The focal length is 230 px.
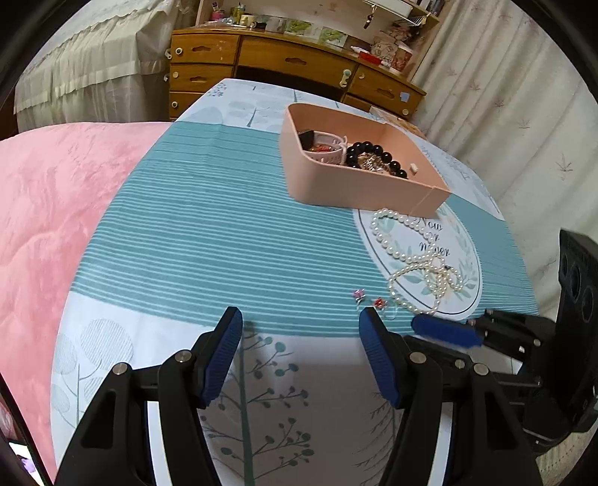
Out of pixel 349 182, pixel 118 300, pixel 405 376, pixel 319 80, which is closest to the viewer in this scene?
pixel 405 376

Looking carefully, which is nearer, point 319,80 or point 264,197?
point 264,197

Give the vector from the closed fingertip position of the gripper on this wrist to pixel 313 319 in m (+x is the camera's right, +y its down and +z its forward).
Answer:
(0.011, 0.008, 0.016)

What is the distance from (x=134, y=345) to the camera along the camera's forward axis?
0.105 metres

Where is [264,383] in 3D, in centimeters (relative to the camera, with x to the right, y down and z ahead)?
(-2.0, 7.5, 11.7)

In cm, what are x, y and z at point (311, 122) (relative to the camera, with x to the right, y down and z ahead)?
(1.7, -16.1, 24.9)

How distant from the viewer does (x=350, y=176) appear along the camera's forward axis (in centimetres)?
17.6

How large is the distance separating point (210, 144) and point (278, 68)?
838 millimetres

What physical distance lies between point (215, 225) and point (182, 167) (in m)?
0.079

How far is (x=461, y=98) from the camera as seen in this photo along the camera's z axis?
0.583 meters

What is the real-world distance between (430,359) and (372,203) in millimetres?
168

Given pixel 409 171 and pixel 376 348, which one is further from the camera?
pixel 409 171

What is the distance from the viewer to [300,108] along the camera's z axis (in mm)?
227

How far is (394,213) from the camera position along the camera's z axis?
0.729 feet

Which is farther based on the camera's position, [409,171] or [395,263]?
[409,171]

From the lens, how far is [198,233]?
157 mm

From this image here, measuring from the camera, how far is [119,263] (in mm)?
127

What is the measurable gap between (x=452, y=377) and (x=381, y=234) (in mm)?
152

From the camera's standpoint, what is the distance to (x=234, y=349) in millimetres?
102

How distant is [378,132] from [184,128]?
0.828 ft

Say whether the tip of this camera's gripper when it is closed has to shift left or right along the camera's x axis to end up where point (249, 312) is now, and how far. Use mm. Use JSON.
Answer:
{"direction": "left", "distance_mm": 30}

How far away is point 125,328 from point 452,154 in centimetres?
98.5

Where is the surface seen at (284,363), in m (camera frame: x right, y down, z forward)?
(-0.008, 0.066, 0.127)

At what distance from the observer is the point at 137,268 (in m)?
0.130

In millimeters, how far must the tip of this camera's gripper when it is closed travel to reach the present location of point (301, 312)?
17

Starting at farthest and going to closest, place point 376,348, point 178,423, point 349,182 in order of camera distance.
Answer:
point 349,182
point 376,348
point 178,423

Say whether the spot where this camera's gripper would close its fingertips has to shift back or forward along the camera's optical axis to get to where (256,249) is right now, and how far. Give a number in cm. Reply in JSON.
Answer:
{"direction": "forward", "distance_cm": 3.3}
